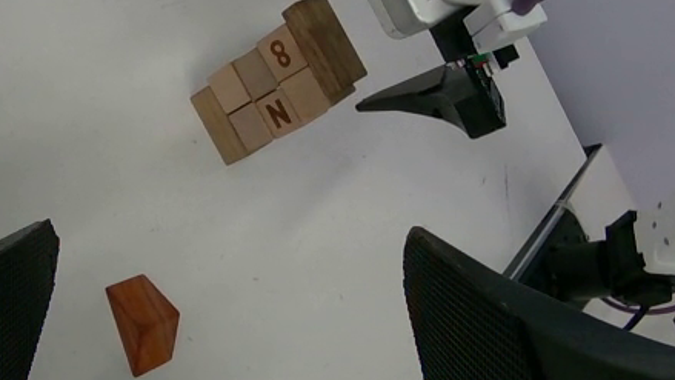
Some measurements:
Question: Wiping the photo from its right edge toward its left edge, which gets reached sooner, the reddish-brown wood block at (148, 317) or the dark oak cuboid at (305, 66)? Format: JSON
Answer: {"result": "the dark oak cuboid"}

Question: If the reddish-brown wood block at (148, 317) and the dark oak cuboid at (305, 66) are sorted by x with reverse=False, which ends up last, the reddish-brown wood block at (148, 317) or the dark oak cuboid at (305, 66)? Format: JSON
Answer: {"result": "the dark oak cuboid"}

